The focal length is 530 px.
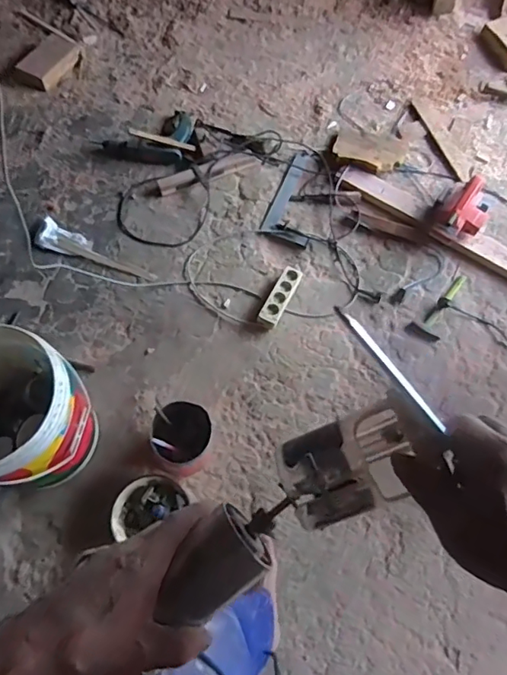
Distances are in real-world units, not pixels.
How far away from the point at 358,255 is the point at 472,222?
0.338m

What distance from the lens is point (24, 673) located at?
33.1cm

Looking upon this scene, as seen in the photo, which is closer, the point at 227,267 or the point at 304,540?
the point at 304,540

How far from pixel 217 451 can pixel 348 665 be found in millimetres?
564

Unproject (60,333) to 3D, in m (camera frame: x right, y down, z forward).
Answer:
(-0.542, -0.012, 1.478)

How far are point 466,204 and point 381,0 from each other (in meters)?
1.020

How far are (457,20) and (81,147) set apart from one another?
1463 millimetres

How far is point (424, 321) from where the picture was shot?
1529 millimetres

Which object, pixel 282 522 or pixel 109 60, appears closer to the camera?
pixel 282 522

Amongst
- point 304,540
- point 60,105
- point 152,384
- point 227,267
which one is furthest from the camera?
point 60,105

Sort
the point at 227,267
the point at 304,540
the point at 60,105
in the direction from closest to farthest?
the point at 304,540
the point at 227,267
the point at 60,105

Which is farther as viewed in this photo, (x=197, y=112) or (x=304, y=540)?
(x=197, y=112)

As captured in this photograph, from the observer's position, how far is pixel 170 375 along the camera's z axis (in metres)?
1.430

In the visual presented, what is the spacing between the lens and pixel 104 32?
1.957m

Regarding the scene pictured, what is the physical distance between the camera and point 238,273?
61.64 inches

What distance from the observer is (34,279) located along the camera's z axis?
1525 mm

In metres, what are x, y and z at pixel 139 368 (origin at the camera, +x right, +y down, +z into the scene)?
(-0.310, 0.084, 1.434)

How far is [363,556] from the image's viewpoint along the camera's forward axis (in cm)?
127.2

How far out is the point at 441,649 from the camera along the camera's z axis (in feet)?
3.947

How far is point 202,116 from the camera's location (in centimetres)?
181.1

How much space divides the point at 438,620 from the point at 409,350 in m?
0.682

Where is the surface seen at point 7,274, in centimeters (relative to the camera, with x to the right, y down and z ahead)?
(-71.9, -18.4, 153.9)

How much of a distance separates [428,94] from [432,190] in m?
0.428
